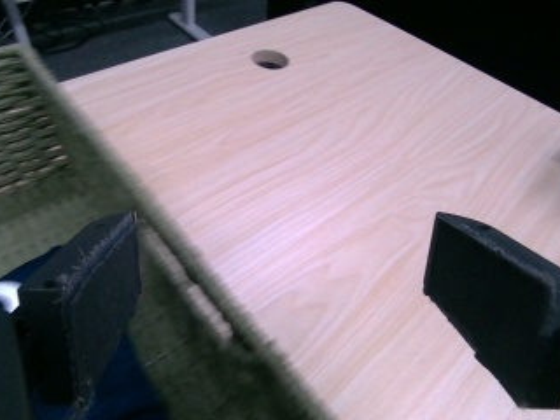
The point at x=277, y=270 is how far from the navy cloth at x=144, y=394? -> 12.7cm.
Given 50cm, is the navy cloth at x=144, y=394 nearer the camera than that? -> Yes.
Which sits closer to the camera, the point at x=375, y=224 or the point at x=153, y=394, in this frame? -> The point at x=153, y=394.
